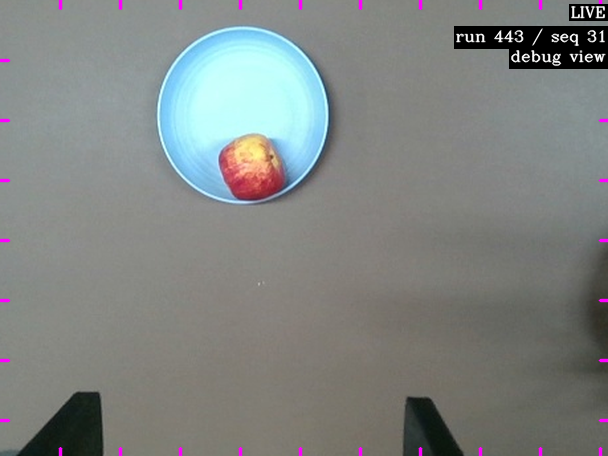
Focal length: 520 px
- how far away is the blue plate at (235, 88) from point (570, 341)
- 19.8 inches
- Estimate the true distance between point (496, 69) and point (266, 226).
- 12.6 inches
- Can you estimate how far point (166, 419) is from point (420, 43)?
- 22.4 inches
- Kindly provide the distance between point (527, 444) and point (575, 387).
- 3.6 inches
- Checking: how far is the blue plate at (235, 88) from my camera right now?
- 23.7 inches
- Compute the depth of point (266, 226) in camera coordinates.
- 24.8 inches
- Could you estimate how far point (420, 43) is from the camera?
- 23.2 inches
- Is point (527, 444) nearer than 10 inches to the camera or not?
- nope
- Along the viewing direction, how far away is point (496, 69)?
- 23.2 inches
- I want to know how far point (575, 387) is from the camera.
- 24.9 inches
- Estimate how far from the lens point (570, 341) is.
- 24.6 inches
